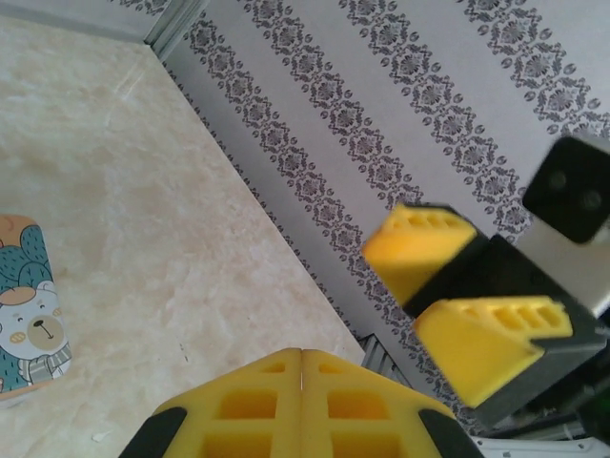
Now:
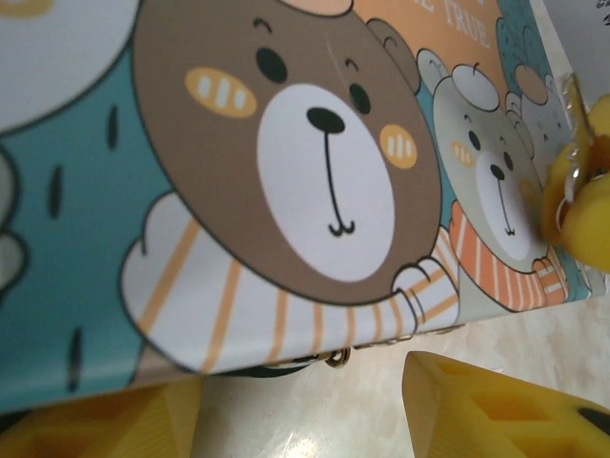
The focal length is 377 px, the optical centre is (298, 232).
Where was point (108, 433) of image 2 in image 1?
on the gripper
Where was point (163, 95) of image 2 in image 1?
out of view
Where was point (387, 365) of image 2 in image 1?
out of view
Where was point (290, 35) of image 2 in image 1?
out of view
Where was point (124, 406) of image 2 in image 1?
on the gripper
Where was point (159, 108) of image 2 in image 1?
out of view
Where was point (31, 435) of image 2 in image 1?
on the gripper
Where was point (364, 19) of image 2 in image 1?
out of view
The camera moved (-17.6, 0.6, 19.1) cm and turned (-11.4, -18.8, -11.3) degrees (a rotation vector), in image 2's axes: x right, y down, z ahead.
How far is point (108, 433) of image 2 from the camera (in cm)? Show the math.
Same point in image 1: it moves with the camera, so can't triangulate
Depth by eye ~ 5.7 cm
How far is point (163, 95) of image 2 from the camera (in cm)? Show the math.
Same point in image 1: out of view, so can't triangulate
Depth by eye ~ 3.8 cm
